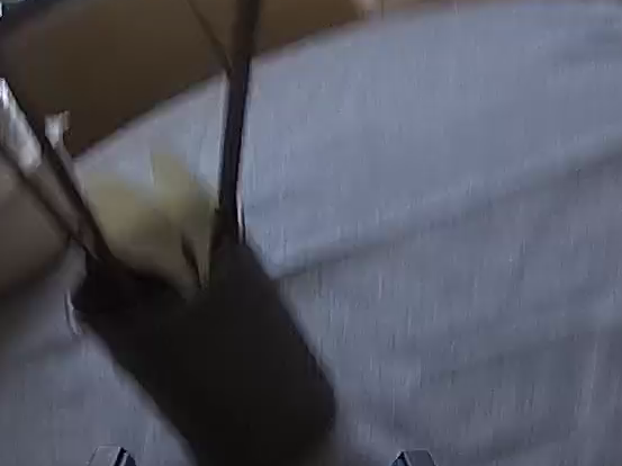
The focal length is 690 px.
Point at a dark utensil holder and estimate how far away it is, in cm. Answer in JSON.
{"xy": [221, 359], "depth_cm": 26.0}
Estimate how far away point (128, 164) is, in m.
0.684
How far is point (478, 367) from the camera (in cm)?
28.7
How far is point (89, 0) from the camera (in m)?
1.150
